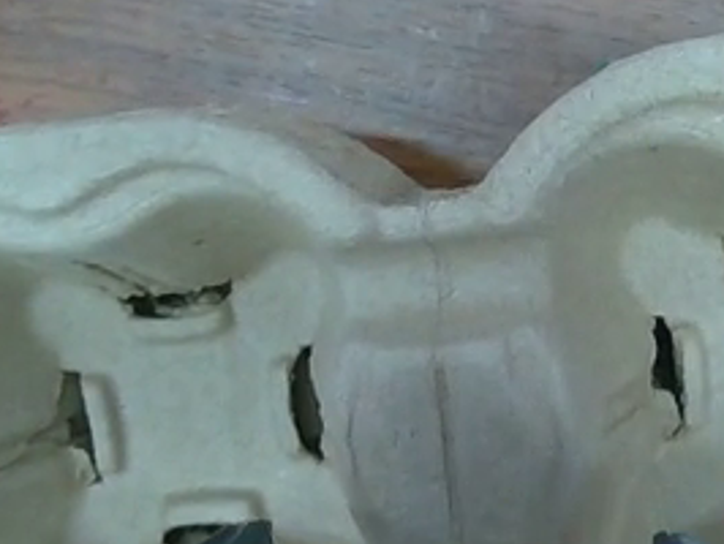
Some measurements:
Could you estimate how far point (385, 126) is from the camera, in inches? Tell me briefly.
Looking through the camera, point (385, 126) is about 8.7 inches away.
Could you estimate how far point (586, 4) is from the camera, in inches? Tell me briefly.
Looking through the camera, point (586, 4) is about 8.2 inches away.
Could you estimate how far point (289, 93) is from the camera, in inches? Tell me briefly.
Looking through the camera, point (289, 93) is about 8.8 inches away.
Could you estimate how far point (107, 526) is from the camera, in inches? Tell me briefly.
Looking through the camera, point (107, 526) is about 8.1 inches away.
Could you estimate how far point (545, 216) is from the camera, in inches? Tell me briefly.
Looking through the camera, point (545, 216) is about 5.8 inches away.
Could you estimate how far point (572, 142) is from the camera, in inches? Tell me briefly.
Looking through the camera, point (572, 142) is about 5.6 inches away.
